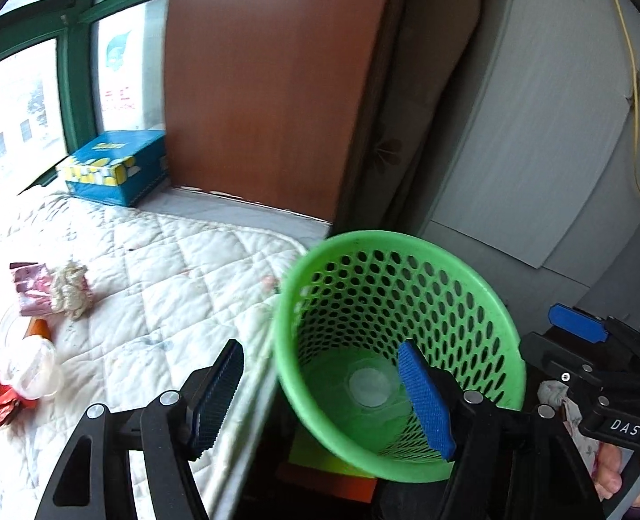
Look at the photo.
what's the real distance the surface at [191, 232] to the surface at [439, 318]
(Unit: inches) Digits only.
14
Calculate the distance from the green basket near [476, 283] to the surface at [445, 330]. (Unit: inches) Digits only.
4
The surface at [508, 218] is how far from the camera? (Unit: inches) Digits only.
21
